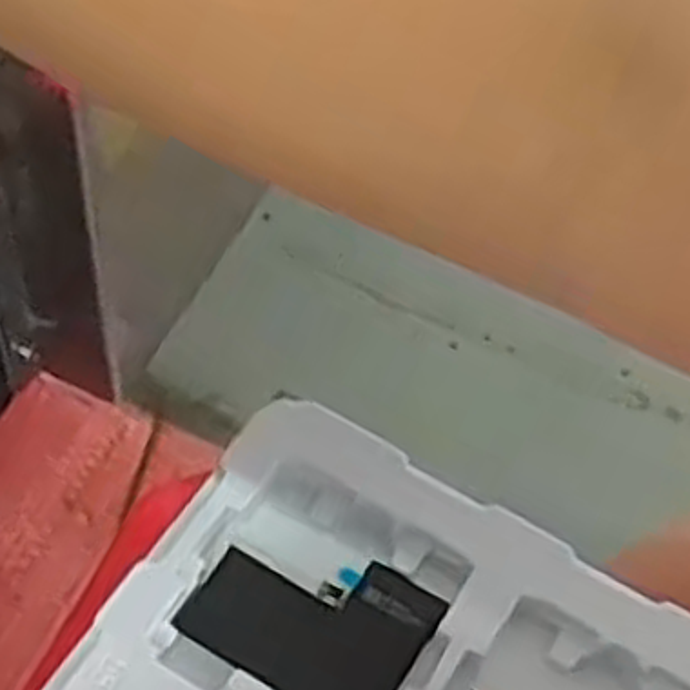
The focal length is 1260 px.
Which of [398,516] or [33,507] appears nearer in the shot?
[398,516]

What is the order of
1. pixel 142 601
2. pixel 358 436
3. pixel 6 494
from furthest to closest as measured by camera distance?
1. pixel 6 494
2. pixel 358 436
3. pixel 142 601

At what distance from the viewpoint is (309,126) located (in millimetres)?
205

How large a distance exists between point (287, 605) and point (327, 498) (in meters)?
0.044

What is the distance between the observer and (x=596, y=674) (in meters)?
0.434

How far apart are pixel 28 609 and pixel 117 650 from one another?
0.604m

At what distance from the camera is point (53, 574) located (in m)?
0.997

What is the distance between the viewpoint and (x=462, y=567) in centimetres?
44.8

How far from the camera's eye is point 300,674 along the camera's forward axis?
1.390 feet

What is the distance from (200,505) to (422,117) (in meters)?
0.286

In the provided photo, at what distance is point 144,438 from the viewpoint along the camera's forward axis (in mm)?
1057

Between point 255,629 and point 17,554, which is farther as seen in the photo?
point 17,554

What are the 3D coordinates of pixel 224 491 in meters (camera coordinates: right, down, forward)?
(-0.044, 0.054, 0.457)

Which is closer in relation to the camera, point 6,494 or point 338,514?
point 338,514

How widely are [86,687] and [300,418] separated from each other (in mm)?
126

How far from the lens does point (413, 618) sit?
17.28 inches

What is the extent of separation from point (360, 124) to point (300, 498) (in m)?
0.278

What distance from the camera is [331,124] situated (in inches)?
7.99

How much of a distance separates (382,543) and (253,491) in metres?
0.051

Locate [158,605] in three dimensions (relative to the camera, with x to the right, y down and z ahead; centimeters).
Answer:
(-6.4, 9.0, 42.8)

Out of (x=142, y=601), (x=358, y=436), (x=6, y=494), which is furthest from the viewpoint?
(x=6, y=494)

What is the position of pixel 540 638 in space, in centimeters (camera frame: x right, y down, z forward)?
(6.9, 10.4, 43.9)

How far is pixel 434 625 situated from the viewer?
1.430 feet
